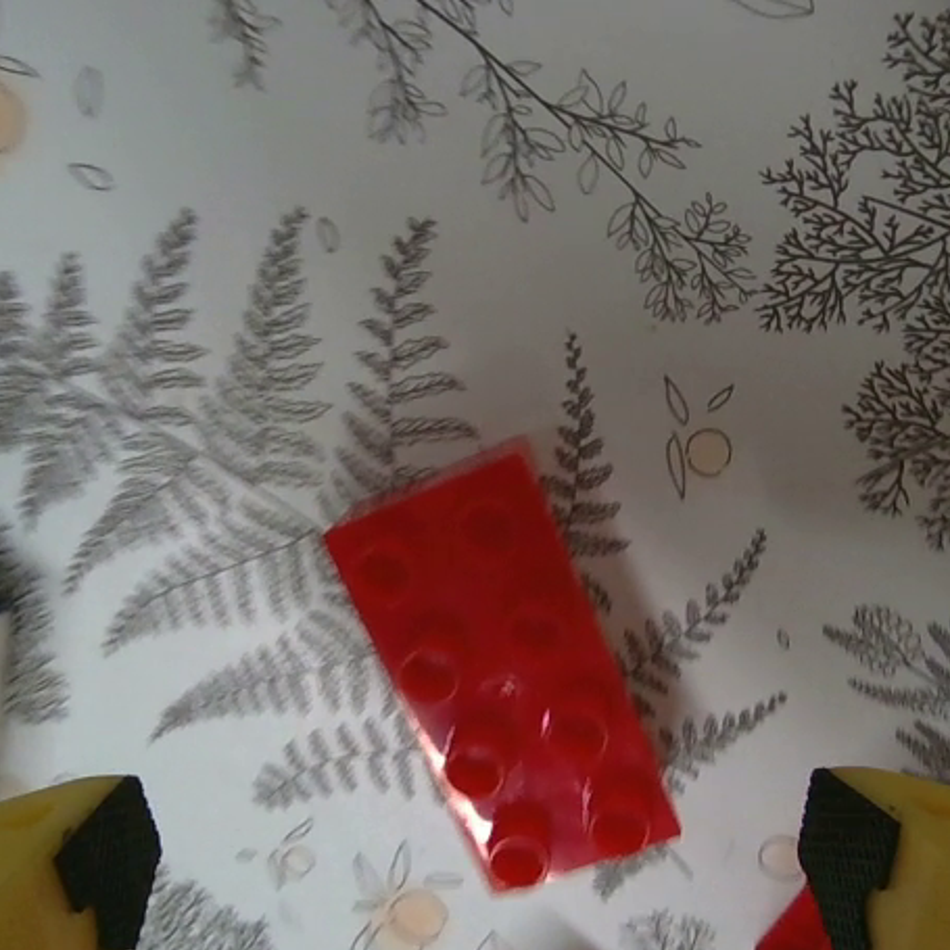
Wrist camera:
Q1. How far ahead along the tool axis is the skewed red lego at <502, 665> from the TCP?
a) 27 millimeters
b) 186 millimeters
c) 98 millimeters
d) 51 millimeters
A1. a) 27 millimeters

